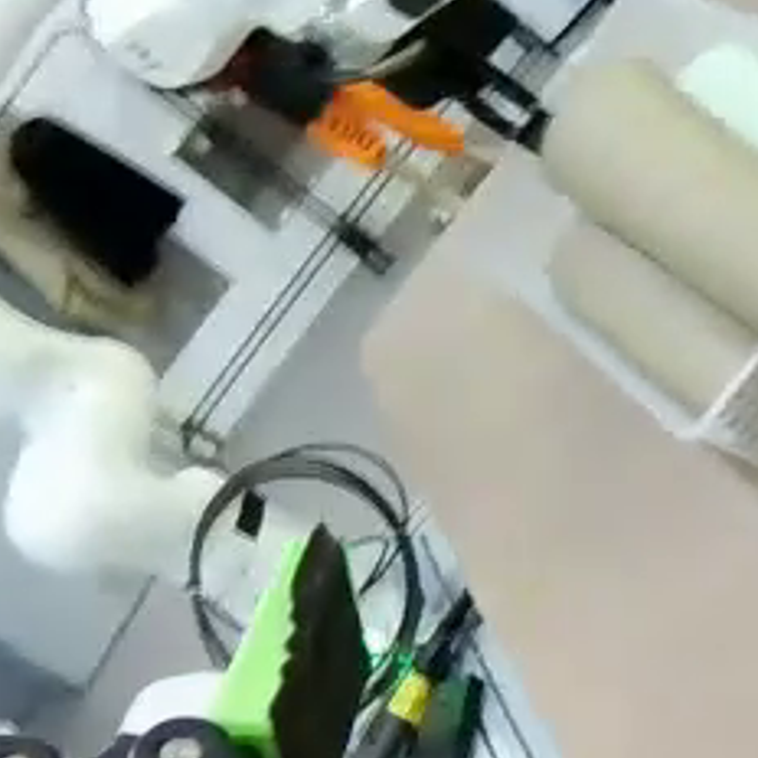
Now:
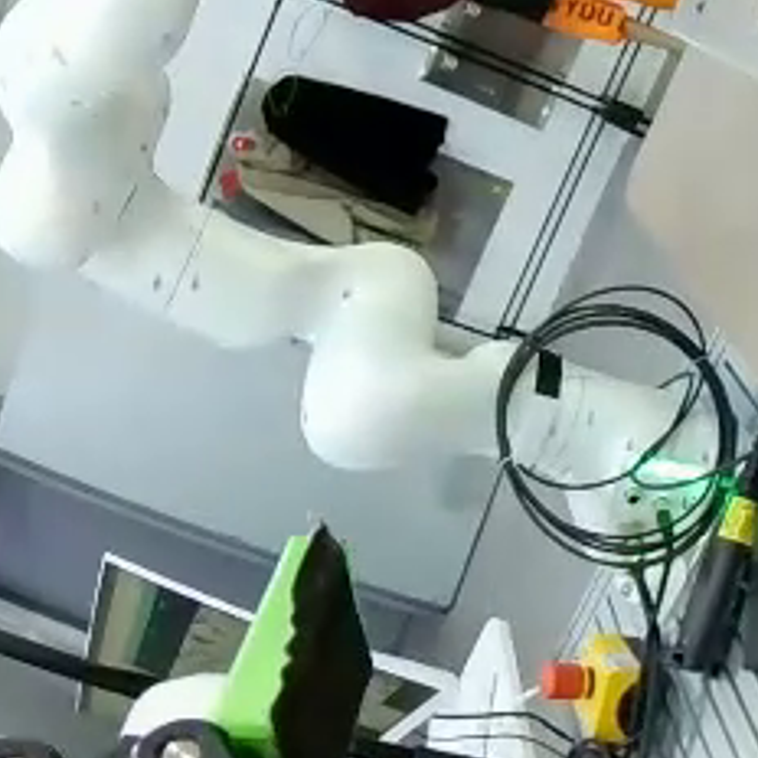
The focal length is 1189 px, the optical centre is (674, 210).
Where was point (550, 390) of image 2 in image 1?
[249, 530]
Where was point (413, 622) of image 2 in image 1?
[45, 696]
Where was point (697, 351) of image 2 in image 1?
[398, 521]
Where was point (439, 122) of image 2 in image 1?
[176, 202]
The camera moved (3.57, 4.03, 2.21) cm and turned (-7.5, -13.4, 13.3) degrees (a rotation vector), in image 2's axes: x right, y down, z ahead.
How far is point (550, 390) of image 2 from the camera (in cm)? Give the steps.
Same point in image 1: (249, 530)
Lens distortion: too large to triangulate
Depth ~ 106.6 cm
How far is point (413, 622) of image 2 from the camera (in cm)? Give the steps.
Same point in image 1: (45, 696)
Lens distortion: too large to triangulate
Depth ~ 489.1 cm
